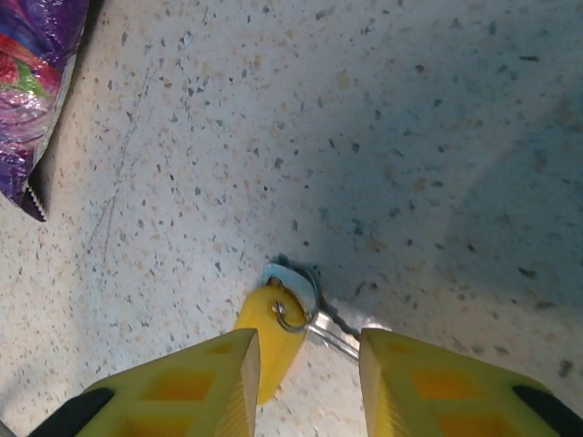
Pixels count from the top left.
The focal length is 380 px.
If a tool sweeps the yellow-headed key located at (270, 337) rightward in the camera image, does the yellow-headed key located at (270, 337) get closer to the purple packet located at (34, 75)?

no

Seen from the camera, does reaching the yellow-headed key located at (270, 337) from its right put the hand between the purple packet located at (34, 75) and the yellow-headed key located at (270, 337)?

no

Suppose the wrist-camera picture is spun 180 degrees. Of the purple packet located at (34, 75) or the yellow-headed key located at (270, 337), which ends up closer to the image's bottom?

the purple packet

